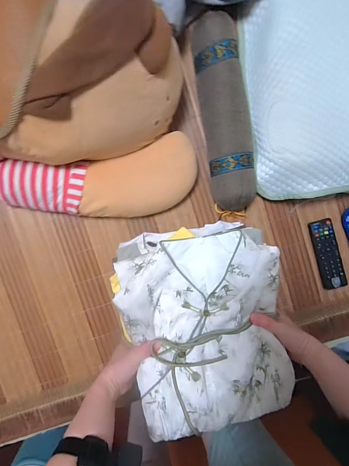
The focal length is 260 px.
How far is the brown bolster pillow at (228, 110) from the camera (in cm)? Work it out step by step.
Opposite edges: (209, 10), (239, 212)
True size across the line of sight ~ 40.1 cm
Size in pixels = sqrt((239 - 209)**2 + (212 - 10)**2) = 204 px
Distance from the camera = focal length * true size / size in pixels = 260 * 40.1 / 204 = 51.1 cm
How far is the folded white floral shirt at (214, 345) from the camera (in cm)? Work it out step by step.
Opposite edges: (189, 231), (215, 431)
True size across the line of sight ~ 33.5 cm
Size in pixels = sqrt((215 - 189)**2 + (431 - 231)**2) = 202 px
Distance from the camera = focal length * true size / size in pixels = 260 * 33.5 / 202 = 43.1 cm
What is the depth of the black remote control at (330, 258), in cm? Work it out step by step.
Opposite edges: (319, 220), (336, 288)
True size across the line of sight ~ 15.1 cm
Size in pixels = sqrt((336 - 319)**2 + (288 - 220)**2) = 70 px
Distance from the camera = focal length * true size / size in pixels = 260 * 15.1 / 70 = 56.1 cm
